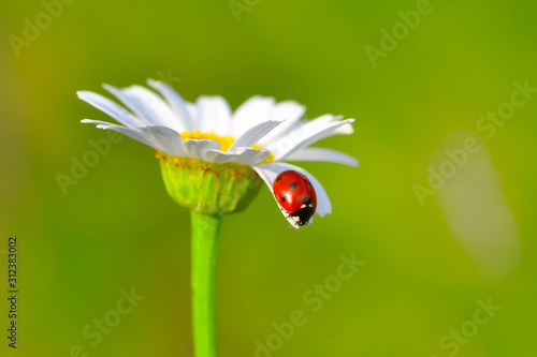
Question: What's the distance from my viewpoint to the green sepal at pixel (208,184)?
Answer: 11.6 cm

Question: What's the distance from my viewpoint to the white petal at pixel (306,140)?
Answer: 11.9 cm

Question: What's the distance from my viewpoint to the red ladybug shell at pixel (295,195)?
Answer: 11.4 cm

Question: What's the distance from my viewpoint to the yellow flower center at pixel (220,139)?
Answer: 13.7 cm

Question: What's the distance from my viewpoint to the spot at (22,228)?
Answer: 17.7 cm

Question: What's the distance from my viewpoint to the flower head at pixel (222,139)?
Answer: 13.7 cm

